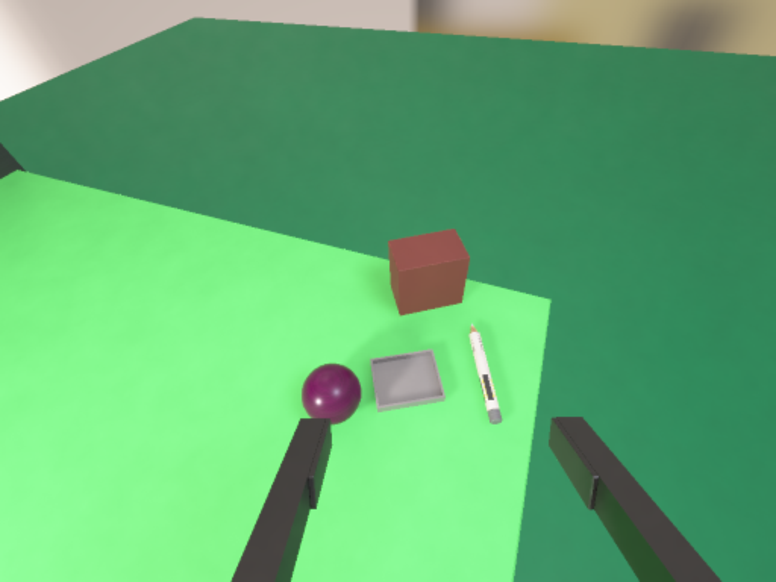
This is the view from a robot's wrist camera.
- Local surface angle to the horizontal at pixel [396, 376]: 0°
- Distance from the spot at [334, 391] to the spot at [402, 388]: 0.098 m
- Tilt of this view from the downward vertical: 40°
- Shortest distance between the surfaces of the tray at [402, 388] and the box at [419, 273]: 0.066 m
